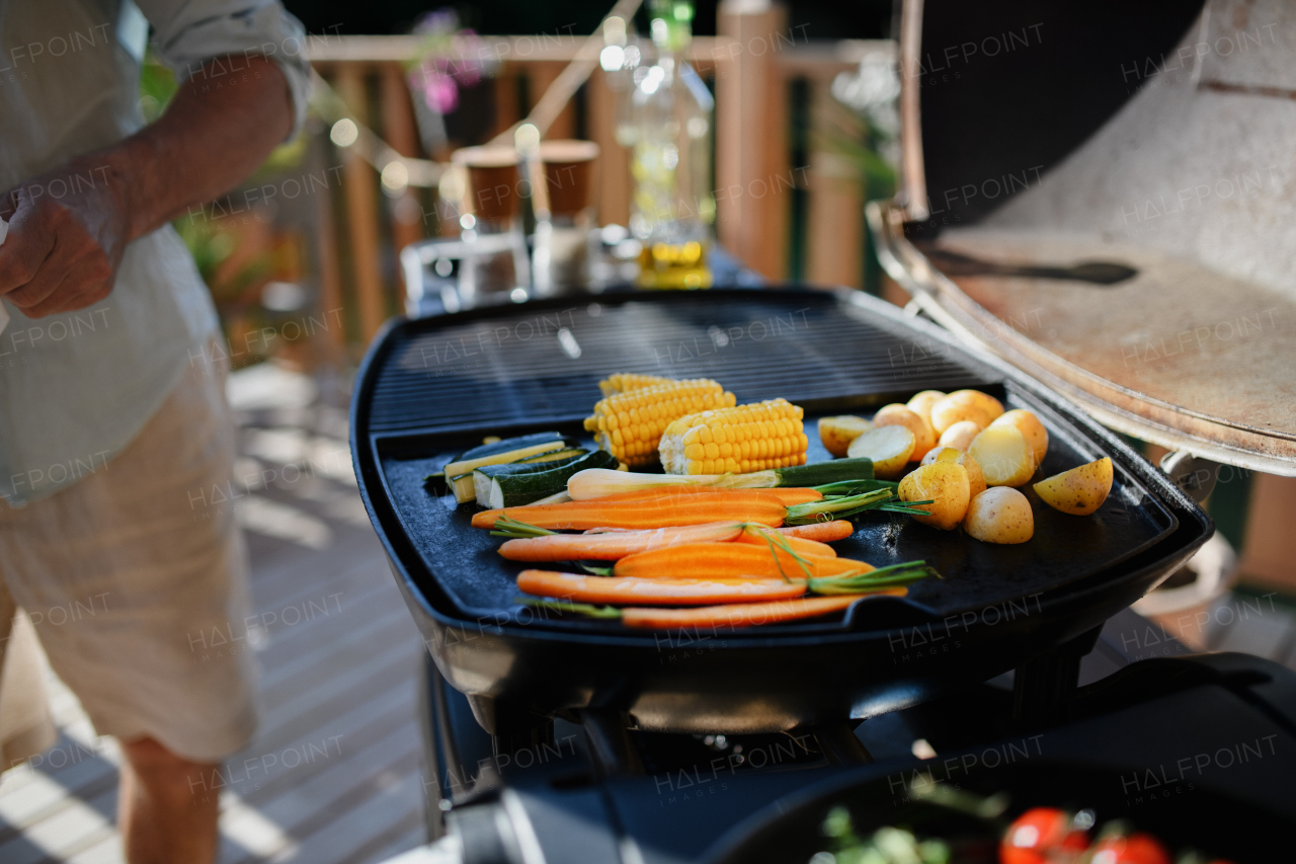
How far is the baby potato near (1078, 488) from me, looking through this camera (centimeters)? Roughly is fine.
69 centimeters
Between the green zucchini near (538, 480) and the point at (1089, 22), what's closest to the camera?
The green zucchini near (538, 480)
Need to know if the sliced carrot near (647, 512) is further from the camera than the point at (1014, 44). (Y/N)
N
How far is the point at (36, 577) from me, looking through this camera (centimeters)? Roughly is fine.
86 centimeters
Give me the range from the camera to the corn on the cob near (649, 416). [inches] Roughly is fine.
31 inches
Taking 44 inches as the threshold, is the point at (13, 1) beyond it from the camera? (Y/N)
N
